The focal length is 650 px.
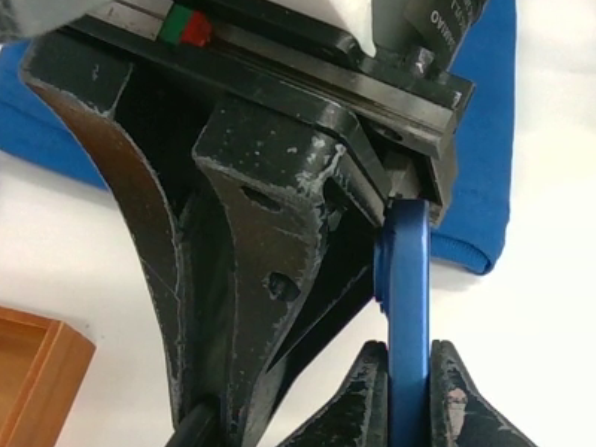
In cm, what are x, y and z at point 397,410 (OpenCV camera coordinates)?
(1.5, 2.9, 9.7)

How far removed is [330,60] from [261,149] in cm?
1.9

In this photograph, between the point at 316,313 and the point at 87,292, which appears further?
the point at 87,292

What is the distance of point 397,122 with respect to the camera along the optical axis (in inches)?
4.29

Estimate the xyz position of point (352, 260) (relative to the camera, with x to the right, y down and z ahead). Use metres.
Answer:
(0.015, 0.010, 0.171)

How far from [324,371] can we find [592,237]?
206mm

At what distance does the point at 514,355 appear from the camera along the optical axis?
389 millimetres

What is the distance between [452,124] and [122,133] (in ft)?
0.189

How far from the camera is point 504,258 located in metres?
0.419

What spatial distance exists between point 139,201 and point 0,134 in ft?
1.181

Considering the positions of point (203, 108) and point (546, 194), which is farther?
point (546, 194)

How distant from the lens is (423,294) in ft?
0.387

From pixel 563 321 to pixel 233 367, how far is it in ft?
0.988

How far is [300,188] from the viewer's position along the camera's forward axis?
10.5 cm

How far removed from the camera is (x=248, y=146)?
0.109m

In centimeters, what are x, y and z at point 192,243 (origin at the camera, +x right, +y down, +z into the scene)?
(-2.3, 0.5, 15.4)

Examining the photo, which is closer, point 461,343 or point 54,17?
point 54,17

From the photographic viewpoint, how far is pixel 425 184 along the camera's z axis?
0.164 meters

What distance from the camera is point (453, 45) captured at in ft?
0.489

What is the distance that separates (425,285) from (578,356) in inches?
12.45

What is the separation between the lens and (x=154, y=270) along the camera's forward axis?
163mm

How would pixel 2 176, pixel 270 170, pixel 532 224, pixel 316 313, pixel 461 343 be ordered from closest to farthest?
1. pixel 270 170
2. pixel 316 313
3. pixel 461 343
4. pixel 532 224
5. pixel 2 176

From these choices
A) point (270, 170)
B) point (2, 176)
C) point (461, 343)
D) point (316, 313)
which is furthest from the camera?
point (2, 176)
